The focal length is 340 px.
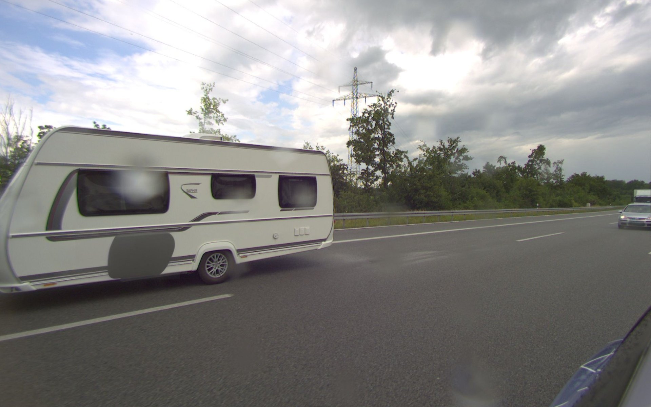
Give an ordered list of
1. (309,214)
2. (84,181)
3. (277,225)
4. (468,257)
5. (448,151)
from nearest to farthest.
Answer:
1. (84,181)
2. (277,225)
3. (309,214)
4. (468,257)
5. (448,151)

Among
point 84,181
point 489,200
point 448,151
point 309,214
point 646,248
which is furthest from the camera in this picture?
point 448,151

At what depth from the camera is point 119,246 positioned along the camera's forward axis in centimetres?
500

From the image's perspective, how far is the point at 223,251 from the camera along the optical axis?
606 cm

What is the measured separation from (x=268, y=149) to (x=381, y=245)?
581 cm

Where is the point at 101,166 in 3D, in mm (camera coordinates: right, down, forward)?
(-3160, -461, 4840)

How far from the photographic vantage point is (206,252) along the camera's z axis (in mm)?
5894

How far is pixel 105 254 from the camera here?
490 centimetres

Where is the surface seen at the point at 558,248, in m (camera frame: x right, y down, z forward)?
(7.36, 1.46, 10.46)

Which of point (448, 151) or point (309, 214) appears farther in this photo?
point (448, 151)

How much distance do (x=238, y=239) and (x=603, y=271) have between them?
758cm

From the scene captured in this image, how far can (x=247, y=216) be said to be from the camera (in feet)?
20.9

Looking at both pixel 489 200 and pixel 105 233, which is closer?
pixel 105 233

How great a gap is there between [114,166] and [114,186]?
0.30m

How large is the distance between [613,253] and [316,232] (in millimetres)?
8673

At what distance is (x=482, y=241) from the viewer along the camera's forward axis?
40.1ft

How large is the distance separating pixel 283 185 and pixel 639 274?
7.42 m

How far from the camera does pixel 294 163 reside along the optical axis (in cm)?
709

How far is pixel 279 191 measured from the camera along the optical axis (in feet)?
22.5

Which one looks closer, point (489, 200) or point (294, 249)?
point (294, 249)

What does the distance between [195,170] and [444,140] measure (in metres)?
44.4

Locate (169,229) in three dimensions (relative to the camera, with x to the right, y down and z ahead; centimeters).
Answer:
(-247, 47, 549)

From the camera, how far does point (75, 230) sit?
4.71m
